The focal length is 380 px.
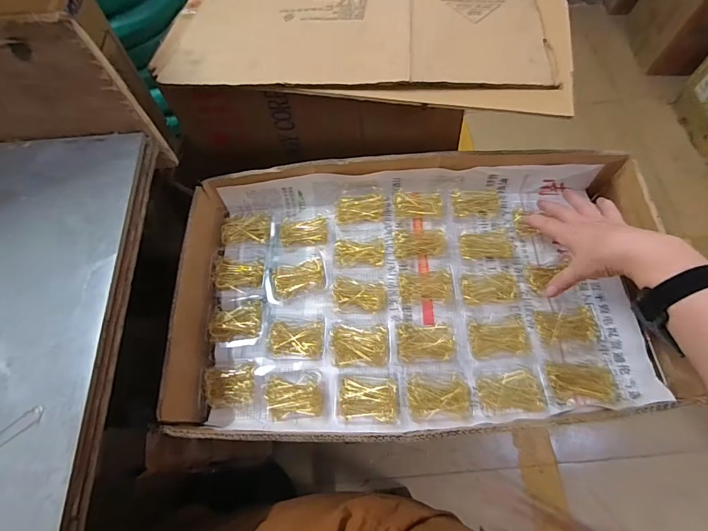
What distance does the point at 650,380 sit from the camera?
431mm

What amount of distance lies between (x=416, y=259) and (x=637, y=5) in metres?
1.966

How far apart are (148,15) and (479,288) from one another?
3.789 ft

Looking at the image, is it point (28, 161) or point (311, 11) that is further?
point (311, 11)

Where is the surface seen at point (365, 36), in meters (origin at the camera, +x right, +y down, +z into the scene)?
(0.017, -0.316, 0.526)

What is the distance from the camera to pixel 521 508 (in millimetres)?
952

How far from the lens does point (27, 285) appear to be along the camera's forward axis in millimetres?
405

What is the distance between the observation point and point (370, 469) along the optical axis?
0.995 m

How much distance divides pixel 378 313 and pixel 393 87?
0.933 feet

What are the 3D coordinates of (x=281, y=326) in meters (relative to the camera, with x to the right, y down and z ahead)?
(-0.094, 0.081, 0.500)

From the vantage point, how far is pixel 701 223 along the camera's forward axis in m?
1.369

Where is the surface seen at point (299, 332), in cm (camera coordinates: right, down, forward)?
(-7.1, 8.8, 49.7)

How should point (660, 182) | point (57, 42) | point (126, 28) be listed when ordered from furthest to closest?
point (660, 182), point (126, 28), point (57, 42)

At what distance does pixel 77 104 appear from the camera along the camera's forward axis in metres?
0.443

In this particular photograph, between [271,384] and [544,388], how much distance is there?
0.331 metres

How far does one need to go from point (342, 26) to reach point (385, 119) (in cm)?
14.0

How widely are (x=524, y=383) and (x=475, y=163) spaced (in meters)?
0.301

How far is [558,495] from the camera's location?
3.133ft

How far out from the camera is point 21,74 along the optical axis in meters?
0.398

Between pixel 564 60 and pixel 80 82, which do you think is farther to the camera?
pixel 564 60

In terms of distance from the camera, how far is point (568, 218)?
471mm

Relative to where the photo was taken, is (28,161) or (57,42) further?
(28,161)

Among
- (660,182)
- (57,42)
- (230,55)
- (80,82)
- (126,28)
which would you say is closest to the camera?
(57,42)
